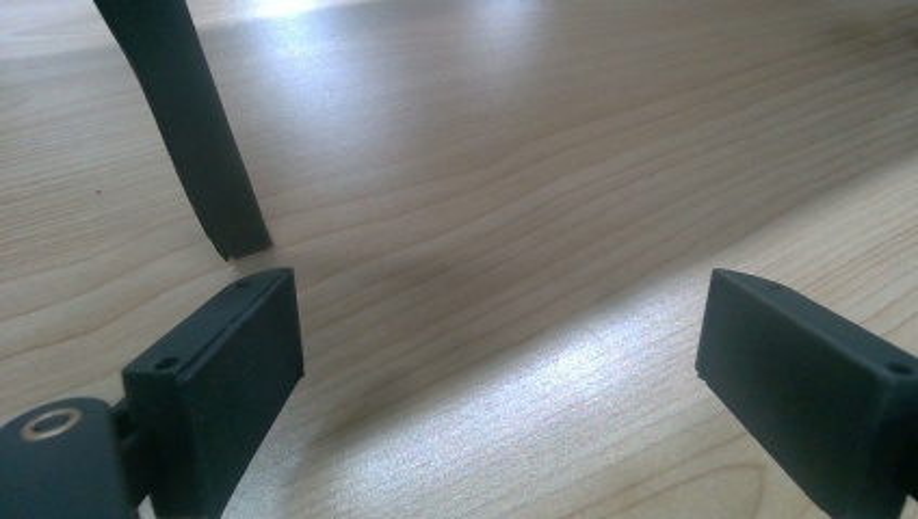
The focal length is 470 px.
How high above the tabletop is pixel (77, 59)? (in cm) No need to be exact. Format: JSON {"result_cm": 0}
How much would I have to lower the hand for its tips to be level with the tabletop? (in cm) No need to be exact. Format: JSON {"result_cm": 2}
